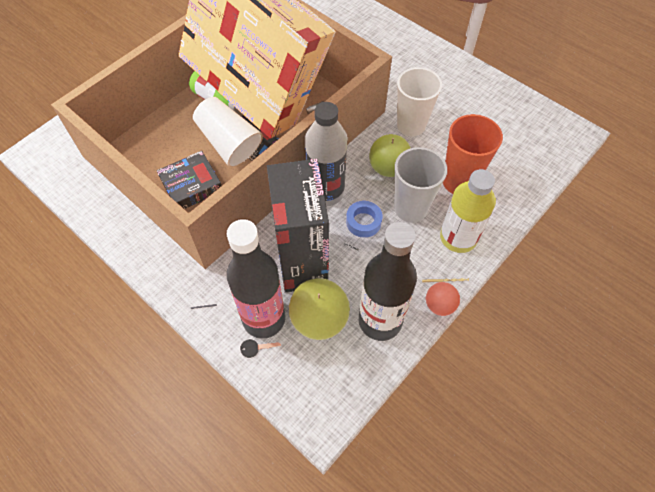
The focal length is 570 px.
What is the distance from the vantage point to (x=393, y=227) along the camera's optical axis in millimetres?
576

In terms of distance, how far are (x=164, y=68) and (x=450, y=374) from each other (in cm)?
102.2

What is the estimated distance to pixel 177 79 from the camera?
0.946 m

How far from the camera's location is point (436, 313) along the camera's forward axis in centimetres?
75.8

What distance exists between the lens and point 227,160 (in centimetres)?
80.5

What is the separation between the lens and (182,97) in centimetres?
96.4

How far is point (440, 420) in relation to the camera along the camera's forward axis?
1.425 metres

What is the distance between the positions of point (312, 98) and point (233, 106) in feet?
0.579

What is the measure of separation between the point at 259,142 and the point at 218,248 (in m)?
0.171

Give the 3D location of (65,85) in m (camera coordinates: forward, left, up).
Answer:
(1.967, 0.918, 0.563)

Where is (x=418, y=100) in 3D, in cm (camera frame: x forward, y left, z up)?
(84.2, -13.4, 21.4)

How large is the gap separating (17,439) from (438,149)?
1.237 metres

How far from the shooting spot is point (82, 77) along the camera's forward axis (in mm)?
1986

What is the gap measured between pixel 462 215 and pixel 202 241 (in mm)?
344

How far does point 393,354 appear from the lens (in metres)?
0.751

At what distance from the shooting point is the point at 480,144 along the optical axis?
0.837m

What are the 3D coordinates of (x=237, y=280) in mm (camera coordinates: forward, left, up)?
(628, 100, -38)

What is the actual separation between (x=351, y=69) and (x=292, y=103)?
185 millimetres
